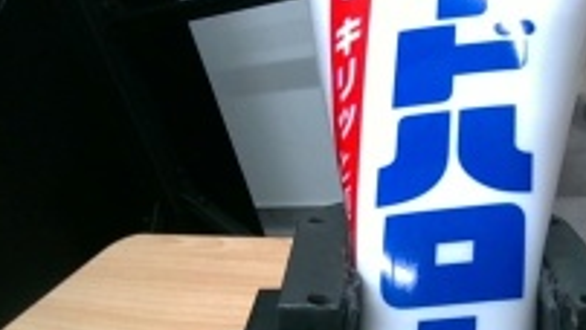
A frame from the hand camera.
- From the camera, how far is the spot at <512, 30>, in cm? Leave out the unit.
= 8.3
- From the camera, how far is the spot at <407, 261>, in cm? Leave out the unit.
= 8.0
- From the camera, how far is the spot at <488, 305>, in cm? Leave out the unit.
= 7.7
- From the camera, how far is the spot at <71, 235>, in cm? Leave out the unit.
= 146.3
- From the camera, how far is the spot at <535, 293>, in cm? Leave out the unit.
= 7.9
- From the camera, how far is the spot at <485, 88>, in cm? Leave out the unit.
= 8.2
